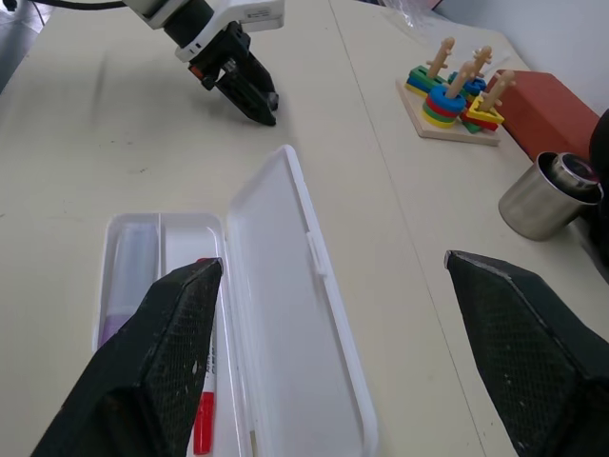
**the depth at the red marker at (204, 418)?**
0.224 metres

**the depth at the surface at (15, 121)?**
0.336 metres

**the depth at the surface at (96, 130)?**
0.353 metres

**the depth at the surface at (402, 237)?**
0.375 metres

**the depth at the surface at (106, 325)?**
0.247 metres

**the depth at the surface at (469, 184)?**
0.461 metres

